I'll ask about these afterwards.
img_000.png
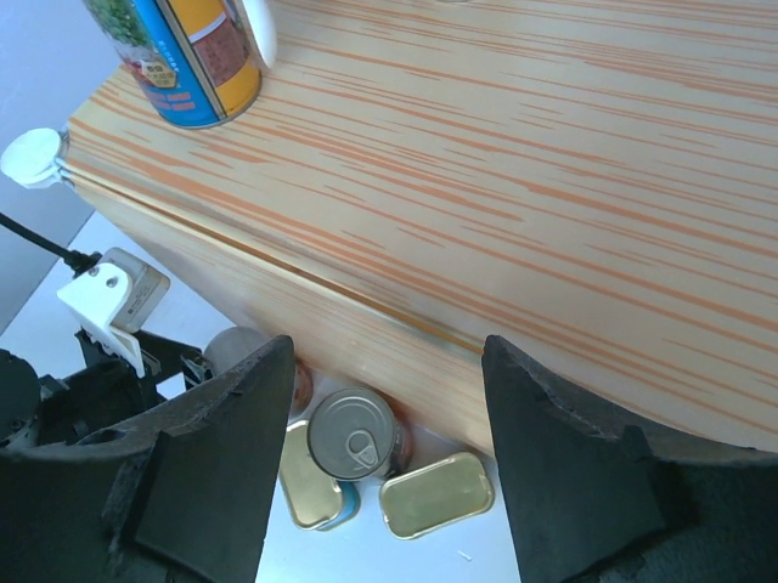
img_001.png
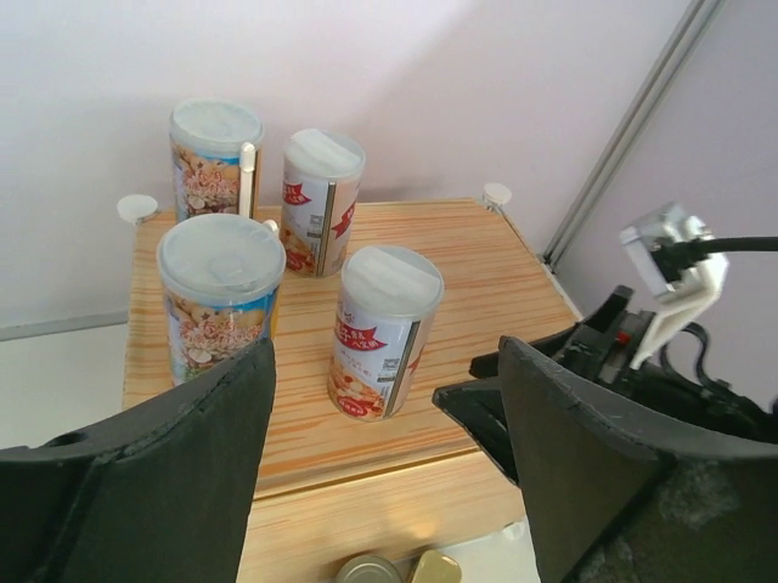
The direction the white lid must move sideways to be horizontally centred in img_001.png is right.
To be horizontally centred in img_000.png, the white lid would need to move right.
